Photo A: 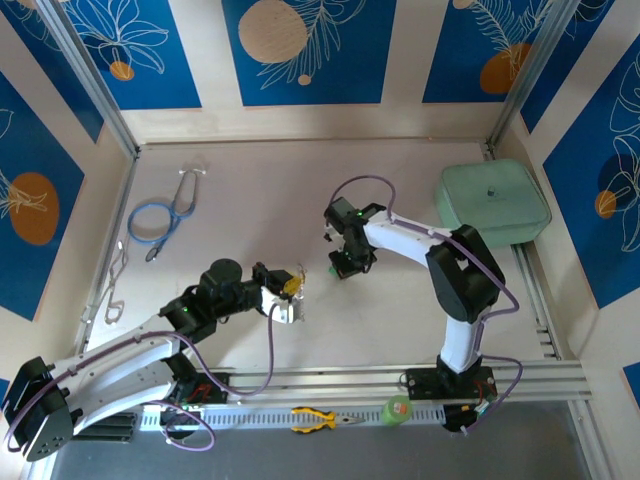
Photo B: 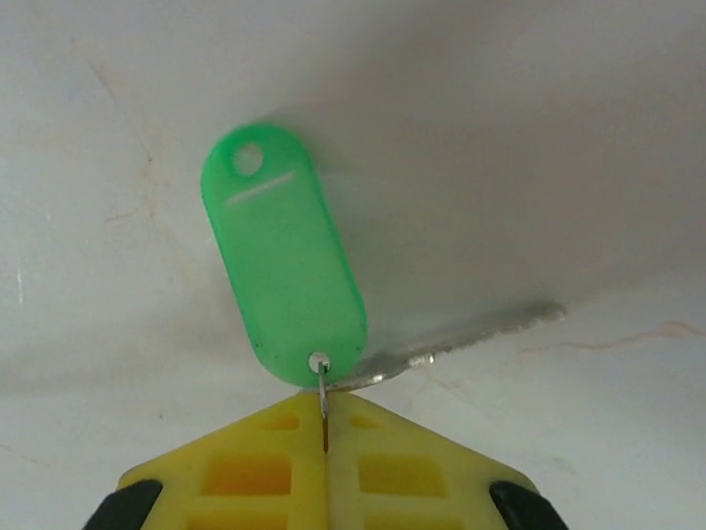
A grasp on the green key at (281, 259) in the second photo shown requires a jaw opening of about 2.2 centimeters.
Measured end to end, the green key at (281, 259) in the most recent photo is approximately 4.4 centimeters.
